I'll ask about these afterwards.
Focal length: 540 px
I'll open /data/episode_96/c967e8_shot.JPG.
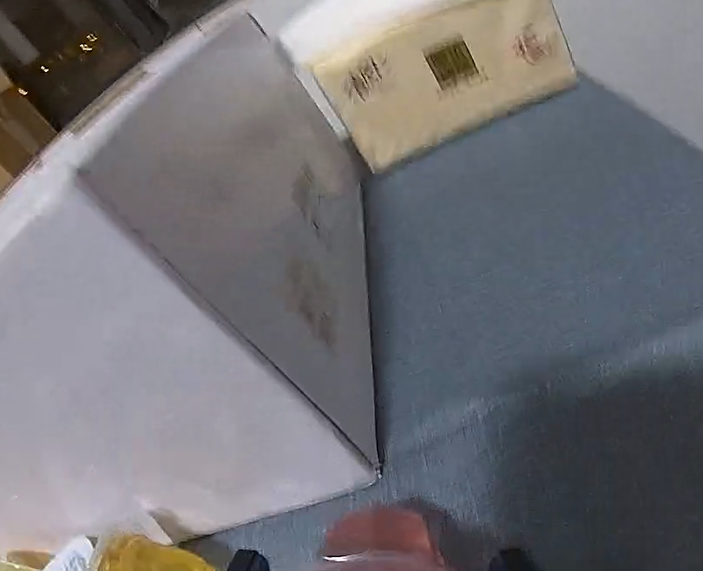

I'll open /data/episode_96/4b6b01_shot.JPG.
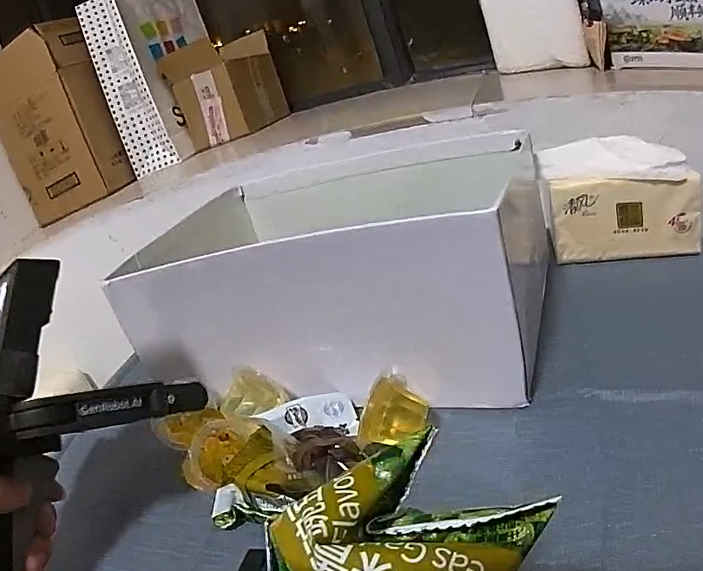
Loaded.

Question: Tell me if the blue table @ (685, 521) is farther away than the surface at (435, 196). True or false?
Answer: false

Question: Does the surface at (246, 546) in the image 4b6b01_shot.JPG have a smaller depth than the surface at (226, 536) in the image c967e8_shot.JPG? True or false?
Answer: false

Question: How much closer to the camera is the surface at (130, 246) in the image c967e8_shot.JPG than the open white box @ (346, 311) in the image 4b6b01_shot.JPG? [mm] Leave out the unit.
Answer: 205

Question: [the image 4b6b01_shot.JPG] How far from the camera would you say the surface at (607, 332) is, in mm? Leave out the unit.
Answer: 334

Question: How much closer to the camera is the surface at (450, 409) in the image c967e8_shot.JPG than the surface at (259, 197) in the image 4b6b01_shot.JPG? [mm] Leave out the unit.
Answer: 372

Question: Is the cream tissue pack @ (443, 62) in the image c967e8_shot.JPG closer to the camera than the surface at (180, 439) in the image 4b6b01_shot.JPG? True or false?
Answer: true

